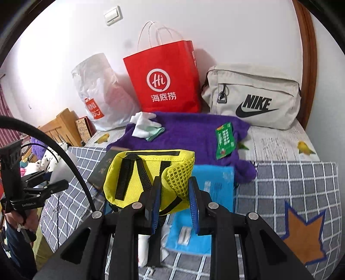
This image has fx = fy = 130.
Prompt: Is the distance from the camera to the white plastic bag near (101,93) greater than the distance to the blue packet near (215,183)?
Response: yes

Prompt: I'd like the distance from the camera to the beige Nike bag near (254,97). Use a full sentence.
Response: The beige Nike bag near (254,97) sits 32.0 centimetres from the camera.

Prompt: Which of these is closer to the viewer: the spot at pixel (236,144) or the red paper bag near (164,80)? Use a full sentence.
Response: Looking at the spot at pixel (236,144) and the red paper bag near (164,80), the camera sits closer to the spot at pixel (236,144).

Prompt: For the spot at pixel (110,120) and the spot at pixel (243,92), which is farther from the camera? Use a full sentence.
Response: Of the two, the spot at pixel (110,120) and the spot at pixel (243,92), the farther is the spot at pixel (110,120).

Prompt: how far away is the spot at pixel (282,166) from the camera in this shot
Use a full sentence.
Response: In camera coordinates, the spot at pixel (282,166) has a depth of 22.9 centimetres.

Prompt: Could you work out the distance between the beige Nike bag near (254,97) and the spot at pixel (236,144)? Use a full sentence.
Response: A straight line from the beige Nike bag near (254,97) to the spot at pixel (236,144) would be 17.0 centimetres long.

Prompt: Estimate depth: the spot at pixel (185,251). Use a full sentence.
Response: The z-distance from the camera to the spot at pixel (185,251) is 13.5 centimetres.

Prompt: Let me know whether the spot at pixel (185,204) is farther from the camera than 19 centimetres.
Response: no

